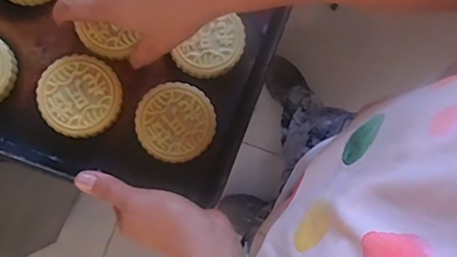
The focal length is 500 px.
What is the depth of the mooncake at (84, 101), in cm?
43.7
